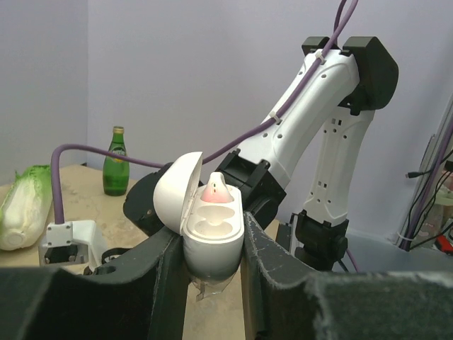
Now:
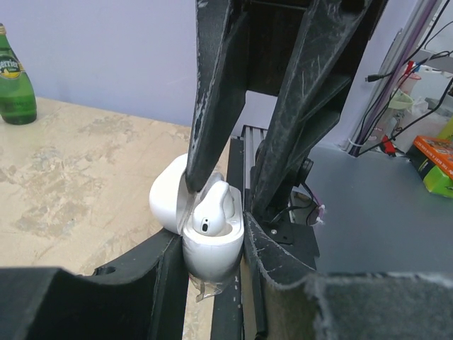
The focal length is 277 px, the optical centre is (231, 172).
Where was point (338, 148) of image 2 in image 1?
[387, 241]
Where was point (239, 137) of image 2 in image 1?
[287, 224]
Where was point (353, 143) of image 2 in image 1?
[402, 237]
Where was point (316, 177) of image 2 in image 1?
[362, 264]
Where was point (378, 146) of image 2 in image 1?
[433, 244]
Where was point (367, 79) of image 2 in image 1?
[408, 176]
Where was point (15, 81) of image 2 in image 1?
[120, 164]
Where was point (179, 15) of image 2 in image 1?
[243, 123]
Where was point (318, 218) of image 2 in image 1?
hidden
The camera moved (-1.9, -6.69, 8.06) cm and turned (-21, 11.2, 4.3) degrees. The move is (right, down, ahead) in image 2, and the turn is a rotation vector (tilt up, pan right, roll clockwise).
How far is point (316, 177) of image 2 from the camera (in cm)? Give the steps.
Same point in image 1: (362, 264)
Lens distortion: small
With the camera's turn undone = (362, 264) rotated by (21, -11.2, -4.3) degrees = (298, 150)
Shift in y = 150 - 177 = -27 px
Pixels from centre = 150 - 172 = -22 px
Depth = (focal length * move down - pixels from centre * move ahead) / shift = (277 * (-6.69) - (-22) * 8.06) / (-27) = (-1853.13 - (-177.32)) / (-27) = -1675.81 / (-27) = 62.1 cm
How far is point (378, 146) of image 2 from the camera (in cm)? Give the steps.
Same point in image 1: (433, 244)
Lens distortion: small
With the camera's turn undone = (433, 244) rotated by (21, -11.2, -4.3) degrees = (358, 127)
Shift in x = 358 - 378 = -20 px
Pixels from centre = 358 - 231 = 127 px
Depth = (focal length * move right - pixels from centre * move ahead) / shift = (277 * (-1.9) - 127 * 8.06) / (-20) = (-526.3 - 1023.62) / (-20) = -1549.92 / (-20) = 77.5 cm
